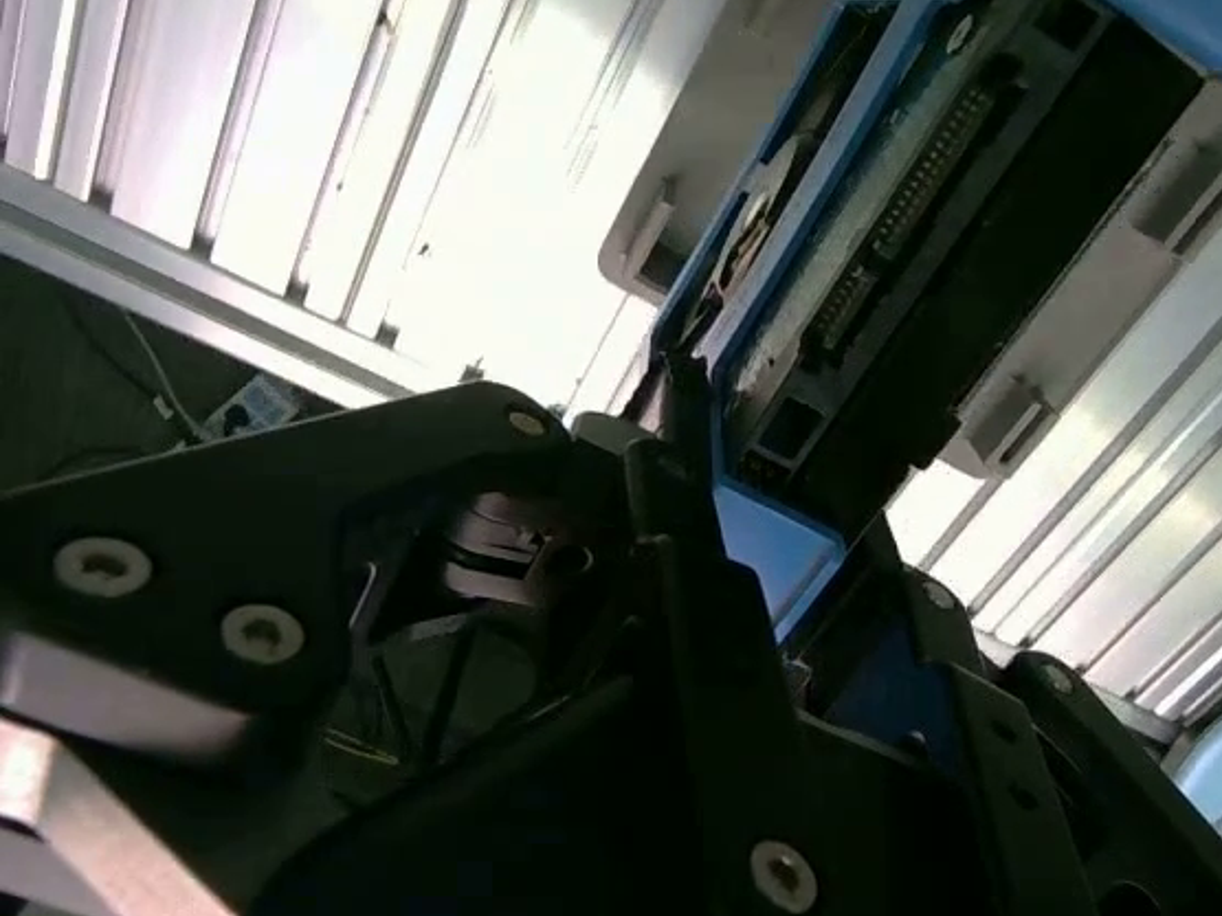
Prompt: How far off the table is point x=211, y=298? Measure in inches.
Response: 0.0

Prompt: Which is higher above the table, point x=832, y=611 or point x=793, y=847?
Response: point x=793, y=847

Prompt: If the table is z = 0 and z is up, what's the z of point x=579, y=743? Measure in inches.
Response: 12.2

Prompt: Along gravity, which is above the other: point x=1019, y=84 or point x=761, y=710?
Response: point x=761, y=710

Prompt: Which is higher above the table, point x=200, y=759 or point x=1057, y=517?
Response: point x=200, y=759

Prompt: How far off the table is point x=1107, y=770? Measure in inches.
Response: 11.5

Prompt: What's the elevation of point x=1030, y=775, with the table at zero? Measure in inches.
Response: 12.0

